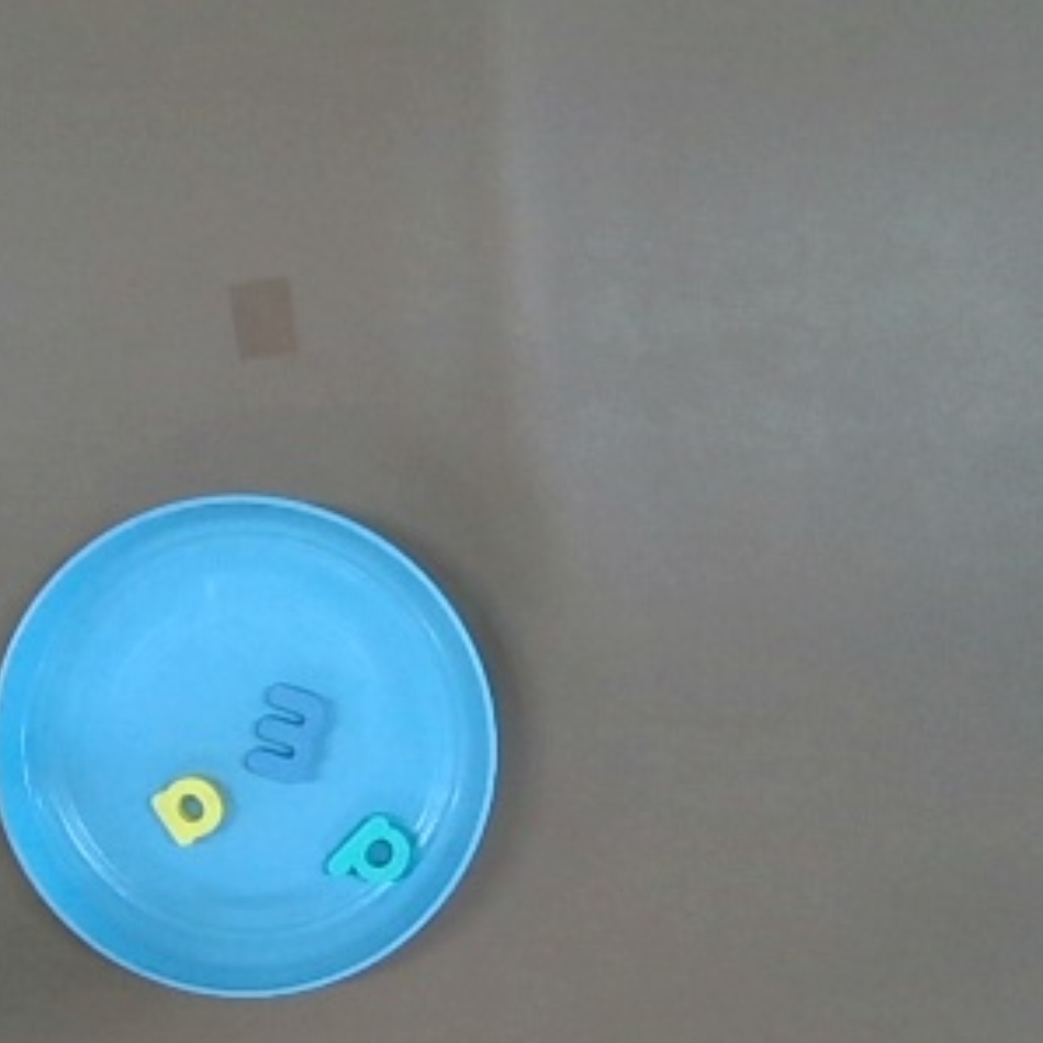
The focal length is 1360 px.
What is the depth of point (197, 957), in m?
0.545
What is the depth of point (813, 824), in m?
0.550
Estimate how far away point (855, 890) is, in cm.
55.2
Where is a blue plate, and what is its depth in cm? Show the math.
Position in the image: (243, 645)
Edge pixels: (243, 498), (243, 995)
Size in the image = 995 - 498 = 497 px
Actual size ≈ 19.7 cm
Distance = focal length × actual size / size in the image = 1360 × 19.7 / 497 = 53.9 cm
